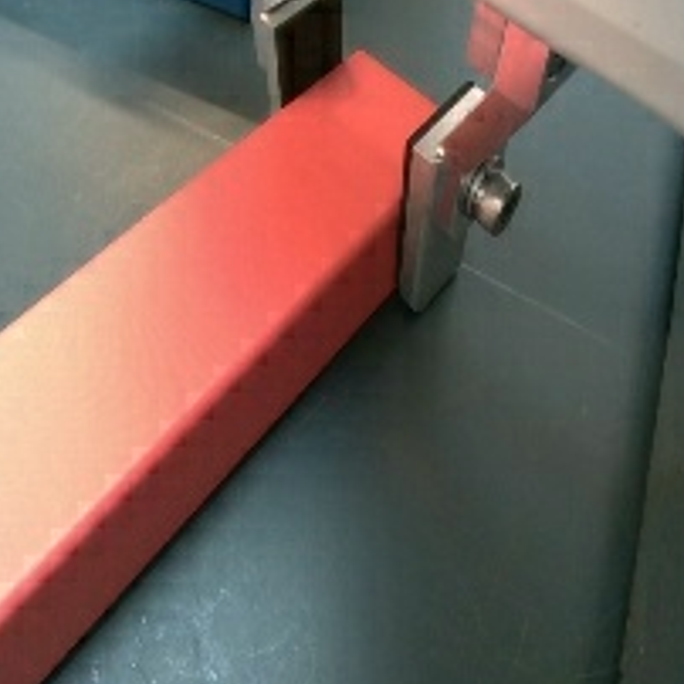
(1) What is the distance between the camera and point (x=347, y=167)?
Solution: 13 cm
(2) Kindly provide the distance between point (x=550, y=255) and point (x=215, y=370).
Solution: 10 cm
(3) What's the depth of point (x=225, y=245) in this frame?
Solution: 12 cm
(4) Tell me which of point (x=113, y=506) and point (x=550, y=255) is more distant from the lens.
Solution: point (x=550, y=255)
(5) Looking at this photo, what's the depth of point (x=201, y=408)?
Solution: 11 cm
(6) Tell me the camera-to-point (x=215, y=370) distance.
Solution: 11 cm
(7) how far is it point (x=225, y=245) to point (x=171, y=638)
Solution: 6 cm
